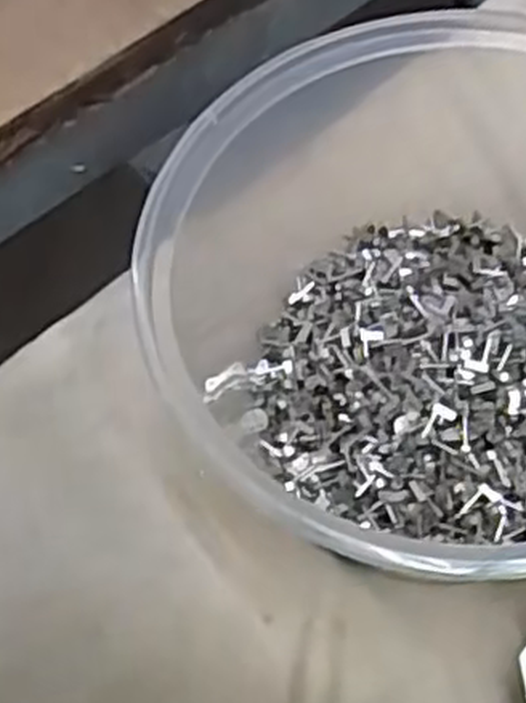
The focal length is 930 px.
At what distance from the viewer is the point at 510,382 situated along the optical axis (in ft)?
0.773

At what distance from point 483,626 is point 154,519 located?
93 mm

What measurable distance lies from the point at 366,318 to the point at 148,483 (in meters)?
0.075

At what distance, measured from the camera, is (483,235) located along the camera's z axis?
26.8 centimetres

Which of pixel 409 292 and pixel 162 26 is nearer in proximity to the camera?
pixel 409 292

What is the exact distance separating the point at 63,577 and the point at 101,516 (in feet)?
0.064

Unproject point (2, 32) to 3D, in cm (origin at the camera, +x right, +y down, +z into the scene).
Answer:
(-8.0, -9.7, 31.4)

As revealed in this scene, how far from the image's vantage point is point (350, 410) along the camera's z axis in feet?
0.812

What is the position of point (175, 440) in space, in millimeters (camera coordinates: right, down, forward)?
(-24, 25, 263)

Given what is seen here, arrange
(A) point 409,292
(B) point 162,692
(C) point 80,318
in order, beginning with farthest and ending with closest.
(C) point 80,318
(A) point 409,292
(B) point 162,692

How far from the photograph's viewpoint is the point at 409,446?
0.240m

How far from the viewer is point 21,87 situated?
300 mm

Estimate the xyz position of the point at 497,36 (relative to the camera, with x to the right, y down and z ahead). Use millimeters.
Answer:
(57, -76, 237)

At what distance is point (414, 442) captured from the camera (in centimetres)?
24.0

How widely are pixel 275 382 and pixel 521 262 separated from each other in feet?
0.253

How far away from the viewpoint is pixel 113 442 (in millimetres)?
267

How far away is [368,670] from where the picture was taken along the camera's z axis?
228mm

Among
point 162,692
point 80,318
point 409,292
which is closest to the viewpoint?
point 162,692

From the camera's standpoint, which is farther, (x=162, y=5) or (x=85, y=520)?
(x=162, y=5)

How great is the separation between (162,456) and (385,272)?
0.080 metres

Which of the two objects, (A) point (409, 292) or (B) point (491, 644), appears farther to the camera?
(A) point (409, 292)

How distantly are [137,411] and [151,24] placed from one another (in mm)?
124

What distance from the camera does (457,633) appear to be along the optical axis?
0.761 feet
